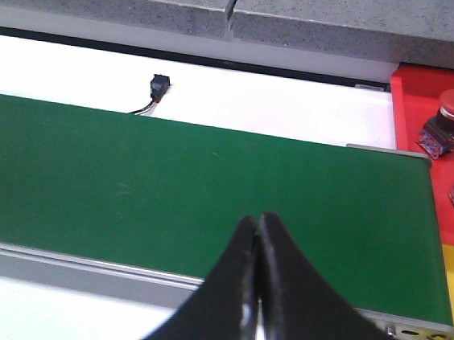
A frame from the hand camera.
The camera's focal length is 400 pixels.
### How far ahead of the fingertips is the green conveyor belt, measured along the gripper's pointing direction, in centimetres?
20.1 cm

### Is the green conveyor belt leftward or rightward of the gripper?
Left

